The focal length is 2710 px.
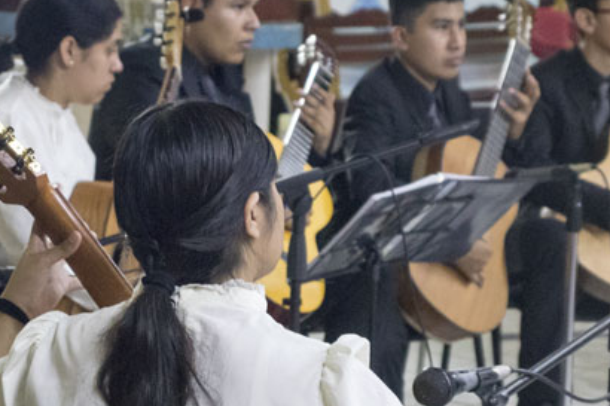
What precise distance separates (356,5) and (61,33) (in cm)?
675

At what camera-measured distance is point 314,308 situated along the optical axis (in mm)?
7363

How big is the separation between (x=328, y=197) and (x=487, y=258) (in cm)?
82

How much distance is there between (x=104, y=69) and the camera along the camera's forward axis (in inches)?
261

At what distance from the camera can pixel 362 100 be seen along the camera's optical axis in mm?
7981

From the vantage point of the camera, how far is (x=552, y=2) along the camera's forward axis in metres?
15.2

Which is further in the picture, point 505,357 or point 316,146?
point 505,357

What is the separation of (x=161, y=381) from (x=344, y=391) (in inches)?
7.9

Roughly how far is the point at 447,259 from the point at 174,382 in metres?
4.19

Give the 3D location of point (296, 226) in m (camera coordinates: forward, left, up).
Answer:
(6.02, 0.02, -0.05)

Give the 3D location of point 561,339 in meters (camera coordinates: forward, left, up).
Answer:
(7.25, -0.69, -0.37)

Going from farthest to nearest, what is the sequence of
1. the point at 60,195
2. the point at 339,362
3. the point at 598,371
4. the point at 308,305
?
the point at 598,371 → the point at 308,305 → the point at 60,195 → the point at 339,362

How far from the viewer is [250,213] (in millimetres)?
3085

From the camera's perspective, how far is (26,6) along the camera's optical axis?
6.64 meters

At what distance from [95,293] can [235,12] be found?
368cm

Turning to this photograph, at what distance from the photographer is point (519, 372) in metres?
3.66

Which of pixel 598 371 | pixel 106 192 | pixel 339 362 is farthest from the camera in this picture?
pixel 598 371

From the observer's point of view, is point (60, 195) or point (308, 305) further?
point (308, 305)

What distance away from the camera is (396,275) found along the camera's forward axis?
7404 millimetres

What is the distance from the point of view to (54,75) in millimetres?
6563

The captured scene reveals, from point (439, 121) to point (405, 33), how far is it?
289 millimetres

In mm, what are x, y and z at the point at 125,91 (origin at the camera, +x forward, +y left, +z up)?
(7175, 475, 296)

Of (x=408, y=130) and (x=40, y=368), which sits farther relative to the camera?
(x=408, y=130)
